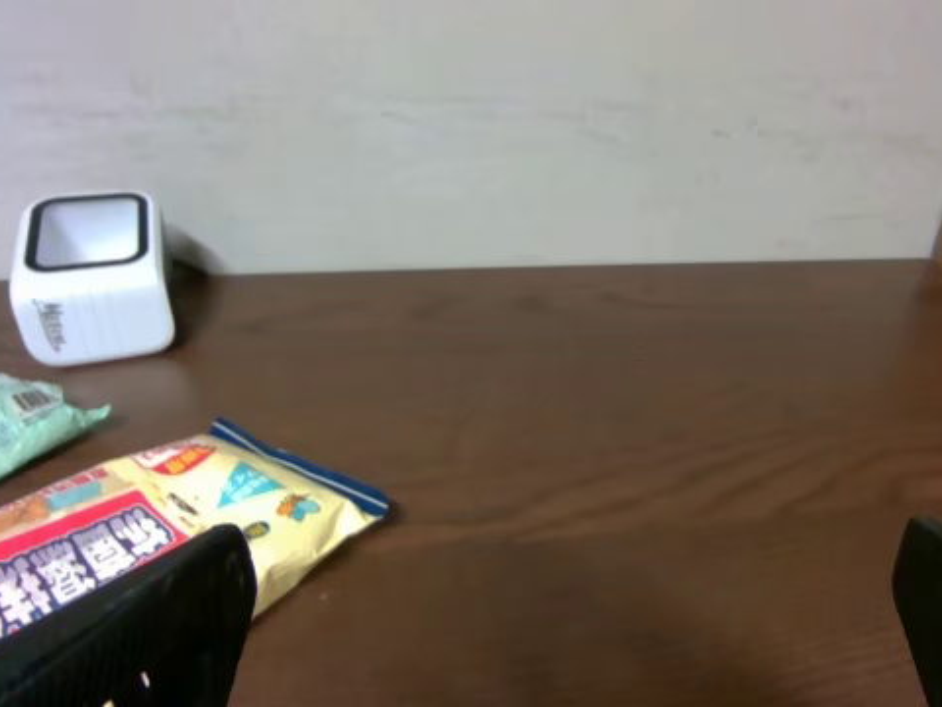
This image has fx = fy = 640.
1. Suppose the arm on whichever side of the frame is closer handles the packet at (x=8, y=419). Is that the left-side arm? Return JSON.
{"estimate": "yes"}
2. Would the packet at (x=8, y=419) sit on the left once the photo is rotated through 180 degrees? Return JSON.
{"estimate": "no"}
